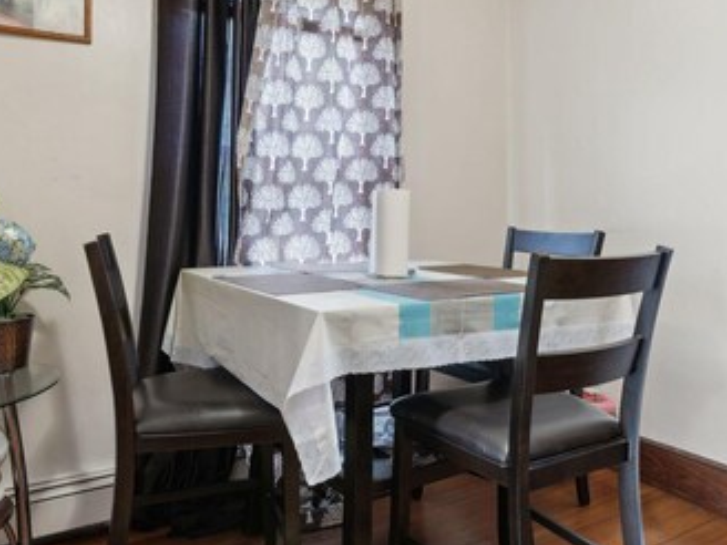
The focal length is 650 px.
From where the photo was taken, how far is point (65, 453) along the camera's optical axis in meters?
2.21

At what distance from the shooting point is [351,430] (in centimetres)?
163

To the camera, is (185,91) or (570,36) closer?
(185,91)

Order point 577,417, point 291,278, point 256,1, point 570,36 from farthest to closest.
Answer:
point 570,36, point 256,1, point 291,278, point 577,417

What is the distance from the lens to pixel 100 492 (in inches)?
89.5

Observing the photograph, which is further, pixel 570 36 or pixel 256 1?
pixel 570 36

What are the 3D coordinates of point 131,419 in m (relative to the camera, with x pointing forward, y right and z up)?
(1.56, -0.55, -0.34)

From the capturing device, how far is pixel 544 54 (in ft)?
10.00

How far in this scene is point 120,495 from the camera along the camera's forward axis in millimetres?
1576

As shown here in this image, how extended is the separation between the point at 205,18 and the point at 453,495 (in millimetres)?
1996

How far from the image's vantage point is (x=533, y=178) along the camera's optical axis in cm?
315

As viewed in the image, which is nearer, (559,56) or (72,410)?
(72,410)

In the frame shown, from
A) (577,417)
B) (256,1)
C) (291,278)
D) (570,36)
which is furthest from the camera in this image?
(570,36)

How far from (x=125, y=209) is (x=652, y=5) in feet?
7.24

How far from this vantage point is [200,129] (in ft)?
7.43

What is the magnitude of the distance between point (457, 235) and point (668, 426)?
1189 millimetres

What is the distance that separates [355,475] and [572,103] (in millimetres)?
2065

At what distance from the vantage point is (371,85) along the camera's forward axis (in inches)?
106

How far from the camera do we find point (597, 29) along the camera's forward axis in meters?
2.78

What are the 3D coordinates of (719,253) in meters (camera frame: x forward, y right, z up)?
(2.41, 1.32, 0.08)

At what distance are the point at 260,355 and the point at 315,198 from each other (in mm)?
1107

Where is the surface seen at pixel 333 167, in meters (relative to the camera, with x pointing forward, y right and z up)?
(2.63, -0.12, 0.44)

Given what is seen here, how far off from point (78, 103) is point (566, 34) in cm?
213
